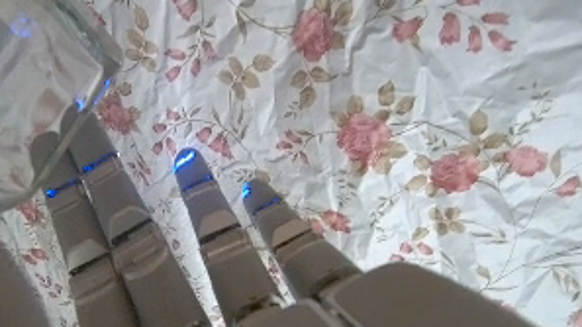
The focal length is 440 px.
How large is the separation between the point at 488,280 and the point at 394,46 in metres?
0.304

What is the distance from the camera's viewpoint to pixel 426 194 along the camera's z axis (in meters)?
0.560

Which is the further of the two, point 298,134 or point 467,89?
point 298,134

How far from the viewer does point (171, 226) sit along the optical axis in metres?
0.656

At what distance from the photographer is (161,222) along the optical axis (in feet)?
2.153

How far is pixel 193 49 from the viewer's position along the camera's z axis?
0.522 meters

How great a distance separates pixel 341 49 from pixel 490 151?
0.182 meters

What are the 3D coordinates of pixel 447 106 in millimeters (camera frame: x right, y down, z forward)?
(147, -47, 506)

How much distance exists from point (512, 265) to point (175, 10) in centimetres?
48.0

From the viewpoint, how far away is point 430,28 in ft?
1.553

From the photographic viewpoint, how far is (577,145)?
0.510 meters

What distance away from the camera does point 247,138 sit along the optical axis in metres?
0.570

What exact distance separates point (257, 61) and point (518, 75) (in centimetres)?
24.6

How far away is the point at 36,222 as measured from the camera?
69.6 centimetres

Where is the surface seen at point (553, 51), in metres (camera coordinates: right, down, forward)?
(0.218, -0.084, 0.474)

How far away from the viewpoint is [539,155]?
520 mm

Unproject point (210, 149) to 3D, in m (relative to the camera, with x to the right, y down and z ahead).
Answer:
(-0.110, -0.016, 0.588)

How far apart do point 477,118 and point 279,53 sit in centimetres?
20.7

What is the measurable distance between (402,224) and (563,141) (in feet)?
0.541
